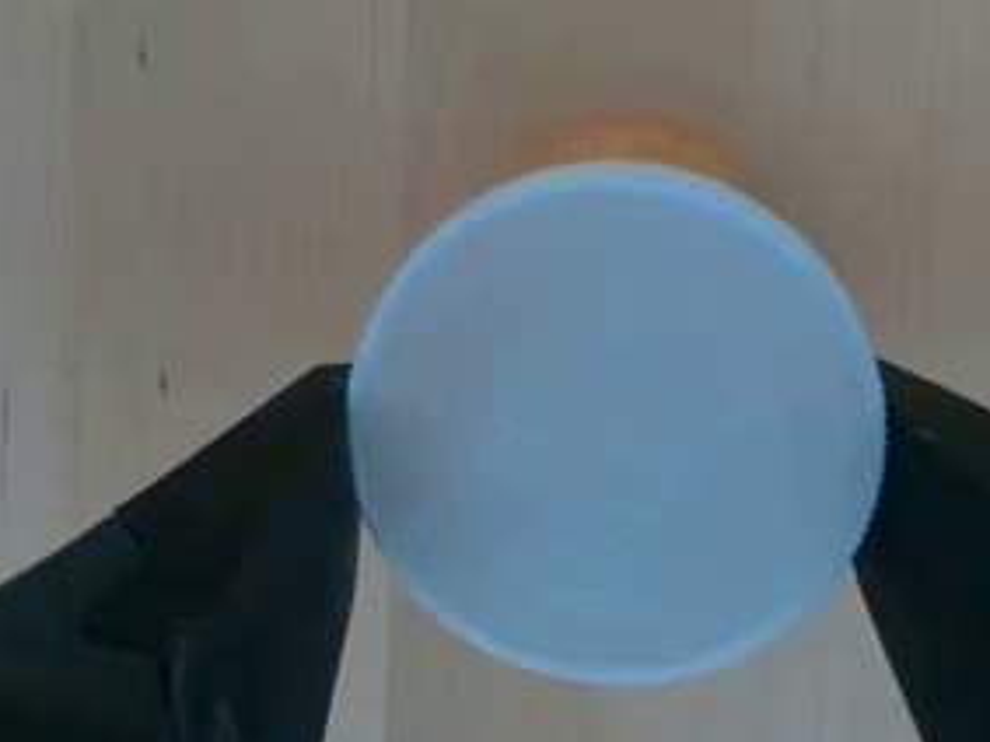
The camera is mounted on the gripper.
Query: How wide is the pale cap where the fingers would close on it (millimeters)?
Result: Around 43 millimeters.
